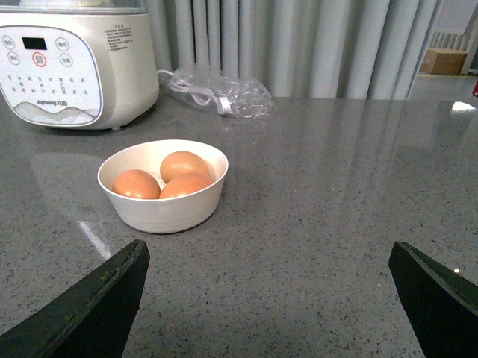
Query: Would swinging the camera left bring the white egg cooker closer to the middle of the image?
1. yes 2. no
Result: 1
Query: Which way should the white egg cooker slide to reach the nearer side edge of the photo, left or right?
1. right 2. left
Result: 2
